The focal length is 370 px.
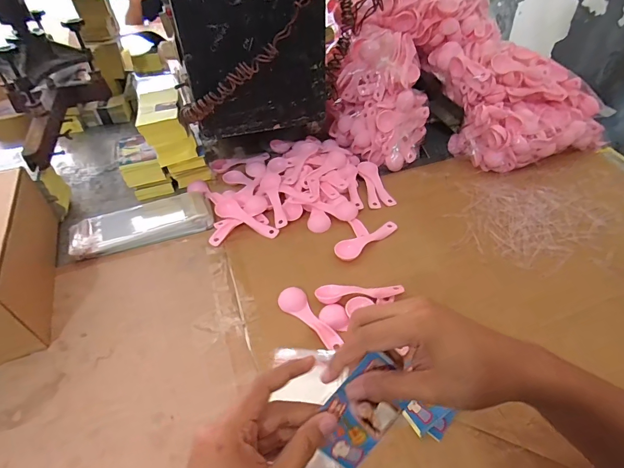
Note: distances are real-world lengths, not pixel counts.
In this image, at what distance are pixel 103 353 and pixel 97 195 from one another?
0.350m

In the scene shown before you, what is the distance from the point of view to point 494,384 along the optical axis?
0.251m

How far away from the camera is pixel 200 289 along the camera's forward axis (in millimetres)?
504

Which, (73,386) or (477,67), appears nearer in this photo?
(73,386)

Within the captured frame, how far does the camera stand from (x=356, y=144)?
682mm

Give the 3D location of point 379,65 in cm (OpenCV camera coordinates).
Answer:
(11.5, -28.5, 62.2)

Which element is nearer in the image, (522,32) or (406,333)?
(406,333)

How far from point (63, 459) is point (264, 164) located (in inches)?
18.81

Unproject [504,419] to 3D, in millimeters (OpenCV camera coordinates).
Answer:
(198, 191, 369)

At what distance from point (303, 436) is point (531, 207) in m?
0.508

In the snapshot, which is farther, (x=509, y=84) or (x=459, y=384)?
(x=509, y=84)

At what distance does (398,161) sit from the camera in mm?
675

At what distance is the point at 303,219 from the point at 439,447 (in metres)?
0.359

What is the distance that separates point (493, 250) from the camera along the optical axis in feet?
1.733

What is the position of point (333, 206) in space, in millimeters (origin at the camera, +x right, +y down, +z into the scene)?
(36, -45, 597)

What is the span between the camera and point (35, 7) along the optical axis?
761 millimetres

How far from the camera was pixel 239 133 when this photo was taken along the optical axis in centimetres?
59.7

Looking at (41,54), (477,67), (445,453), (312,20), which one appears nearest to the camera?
(445,453)

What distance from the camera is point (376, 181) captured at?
2.127 feet

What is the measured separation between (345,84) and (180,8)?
0.295 m

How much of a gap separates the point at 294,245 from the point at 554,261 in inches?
14.78

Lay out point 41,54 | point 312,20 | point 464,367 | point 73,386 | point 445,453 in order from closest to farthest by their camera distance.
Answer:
point 464,367 < point 445,453 < point 73,386 < point 312,20 < point 41,54

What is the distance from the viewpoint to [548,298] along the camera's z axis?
0.491 metres
